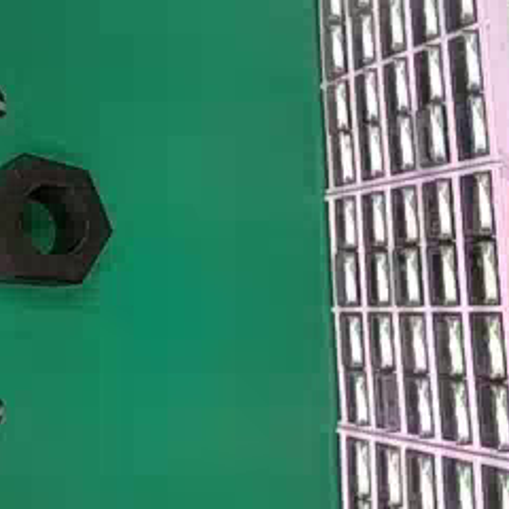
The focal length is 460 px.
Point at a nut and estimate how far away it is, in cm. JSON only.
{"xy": [5, 236], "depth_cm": 29.6}
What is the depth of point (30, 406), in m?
0.347
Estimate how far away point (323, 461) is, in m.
0.607
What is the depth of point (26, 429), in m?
0.343
